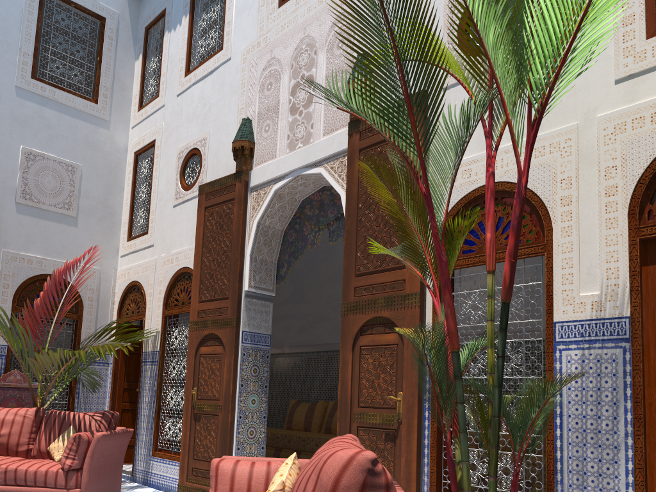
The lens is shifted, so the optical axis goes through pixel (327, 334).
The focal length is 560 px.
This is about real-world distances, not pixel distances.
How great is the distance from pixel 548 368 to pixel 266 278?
7.85 feet

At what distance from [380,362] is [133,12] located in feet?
17.7

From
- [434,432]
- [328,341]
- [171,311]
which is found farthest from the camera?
[328,341]

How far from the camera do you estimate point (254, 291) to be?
4.21 metres

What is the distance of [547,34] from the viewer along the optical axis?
163 centimetres

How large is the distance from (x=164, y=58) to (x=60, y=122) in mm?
1211

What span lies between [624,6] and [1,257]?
16.7ft

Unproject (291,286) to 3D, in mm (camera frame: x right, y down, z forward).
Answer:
(-479, -644, 7430)

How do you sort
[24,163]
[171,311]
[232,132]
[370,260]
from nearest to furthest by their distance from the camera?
[370,260] < [232,132] < [171,311] < [24,163]

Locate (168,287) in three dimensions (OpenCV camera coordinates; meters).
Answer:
(-1.44, -0.42, 5.06)

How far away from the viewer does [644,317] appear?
7.36 ft

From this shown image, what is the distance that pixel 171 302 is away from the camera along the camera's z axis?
198 inches

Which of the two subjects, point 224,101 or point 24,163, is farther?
point 24,163

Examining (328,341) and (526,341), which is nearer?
(526,341)

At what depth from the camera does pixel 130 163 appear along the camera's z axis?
5941 mm

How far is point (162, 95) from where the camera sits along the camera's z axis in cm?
557

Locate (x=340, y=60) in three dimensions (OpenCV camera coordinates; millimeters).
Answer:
(82, -1807, 3698)

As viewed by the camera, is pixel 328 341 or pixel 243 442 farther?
pixel 328 341

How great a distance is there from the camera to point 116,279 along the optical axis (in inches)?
231

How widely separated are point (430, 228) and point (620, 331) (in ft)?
2.91

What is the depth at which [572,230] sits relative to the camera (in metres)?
2.46

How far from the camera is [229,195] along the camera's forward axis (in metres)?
4.35

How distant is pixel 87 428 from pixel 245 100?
278 cm
